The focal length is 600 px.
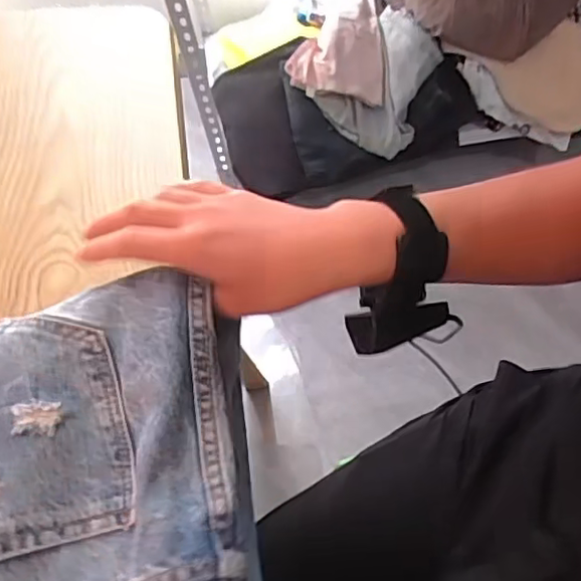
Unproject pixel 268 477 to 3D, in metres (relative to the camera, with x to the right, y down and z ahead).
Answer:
(-0.041, 0.380, 1.175)

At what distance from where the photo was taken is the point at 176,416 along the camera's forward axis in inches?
13.86

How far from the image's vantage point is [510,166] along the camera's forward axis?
1.392m

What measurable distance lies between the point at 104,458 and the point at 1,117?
366 mm

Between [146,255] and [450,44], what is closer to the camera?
[146,255]

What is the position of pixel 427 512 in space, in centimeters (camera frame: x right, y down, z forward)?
(12.4, 20.0, 50.9)

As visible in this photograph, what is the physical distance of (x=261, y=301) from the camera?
38.8 centimetres

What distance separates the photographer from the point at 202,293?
1.264 ft

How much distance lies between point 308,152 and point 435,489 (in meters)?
0.933

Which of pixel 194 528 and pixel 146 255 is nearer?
pixel 194 528

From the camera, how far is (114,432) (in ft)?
1.194

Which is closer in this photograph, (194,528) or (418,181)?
(194,528)

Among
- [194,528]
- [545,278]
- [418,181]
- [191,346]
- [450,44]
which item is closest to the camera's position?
[194,528]

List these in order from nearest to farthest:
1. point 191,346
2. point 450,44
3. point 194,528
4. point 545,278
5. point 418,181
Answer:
point 194,528 < point 191,346 < point 545,278 < point 450,44 < point 418,181

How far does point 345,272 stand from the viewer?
0.386m

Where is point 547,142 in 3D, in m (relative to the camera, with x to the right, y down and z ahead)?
(0.564, -0.314, 1.330)

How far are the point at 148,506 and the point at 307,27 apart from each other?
4.233 ft

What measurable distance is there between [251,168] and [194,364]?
1.007 metres

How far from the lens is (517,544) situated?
414 mm

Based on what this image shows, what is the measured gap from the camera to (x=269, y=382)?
1.215 m

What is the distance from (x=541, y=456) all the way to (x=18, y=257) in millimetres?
429

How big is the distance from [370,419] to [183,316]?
78.5 cm

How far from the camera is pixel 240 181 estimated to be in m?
1.345
